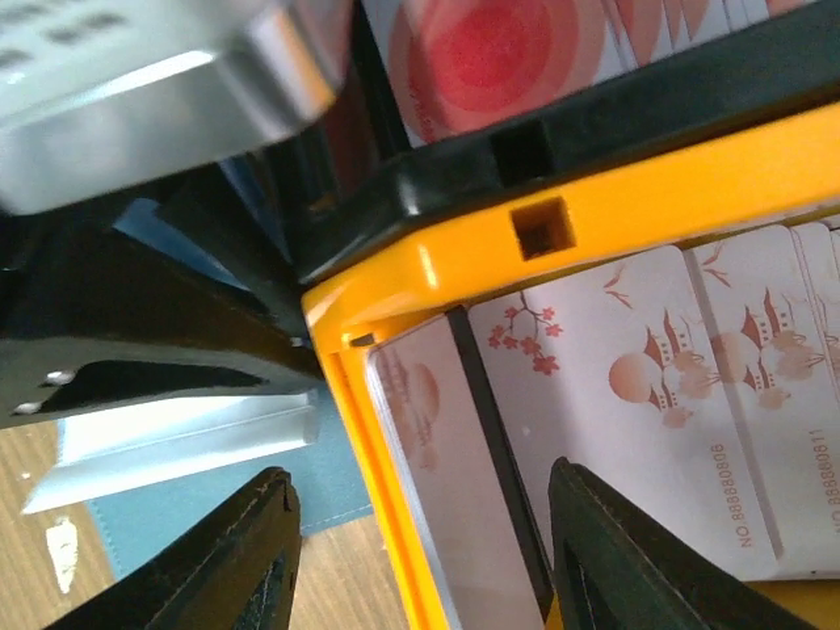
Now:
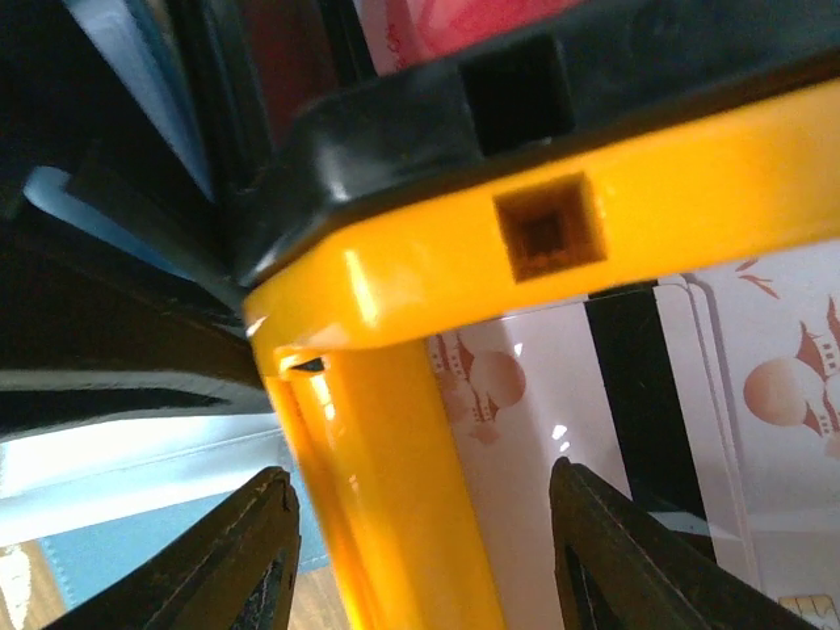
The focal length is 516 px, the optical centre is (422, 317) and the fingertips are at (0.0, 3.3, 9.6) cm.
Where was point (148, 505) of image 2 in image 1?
[193, 469]
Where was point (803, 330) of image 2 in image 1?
[747, 311]
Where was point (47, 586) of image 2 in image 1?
[93, 551]
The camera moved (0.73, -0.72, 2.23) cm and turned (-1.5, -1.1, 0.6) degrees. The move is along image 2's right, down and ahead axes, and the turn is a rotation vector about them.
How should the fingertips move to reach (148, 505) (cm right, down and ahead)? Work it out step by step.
Same point in image 1: (193, 469)
Lens distortion: small
Corrected for the turn = (193, 469) rotated by (1.5, 1.1, -0.6) degrees = (208, 456)
Shift in x = 208 - 148 = 60 px
Pixels from centre = 208 - 422 = -214 px
Depth = (focal length · move right - pixels from centre · move ahead) / shift = (516 · 0.73 - (-214) · 2.23) / 60 = (376.68 - (-477.22)) / 60 = 853.9 / 60 = 14.2 cm
Right of the camera = (x - centre x) · depth / focal length = (148 - 422) · 14.2 / 516 = -7.5 cm
Down from the camera = (y - centre y) · depth / focal length = (505 - 317) · 14.2 / 516 = 5.2 cm
Offset = (right, down, depth) - fingertips = (-7.5, 5.2, 14.2) - (0.0, 3.3, 9.6) = (-7.5, 1.9, 4.6) cm
Between the fingers? no
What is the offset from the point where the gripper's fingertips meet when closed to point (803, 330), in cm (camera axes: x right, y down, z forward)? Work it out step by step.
Same point in image 1: (747, 311)
Lens distortion: small
Corrected for the turn = (747, 311) rotated by (1.5, 1.1, -0.6) degrees = (761, 294)
Shift in x = 761 - 803 = -42 px
Pixels from centre = 761 - 422 = 339 px
Depth = (focal length · move right - pixels from centre · move ahead) / shift = (516 · 0.73 - 339 · 2.23) / (-42) = (376.68 - 755.97) / (-42) = -379.29 / (-42) = 9.0 cm
Right of the camera = (x - centre x) · depth / focal length = (803 - 422) · 9.0 / 516 = 6.6 cm
Down from the camera = (y - centre y) · depth / focal length = (330 - 317) · 9.0 / 516 = 0.2 cm
Offset = (right, down, depth) - fingertips = (6.6, 0.2, 9.0) - (0.0, 3.3, 9.6) = (6.6, -3.1, -0.6) cm
Between the fingers? no
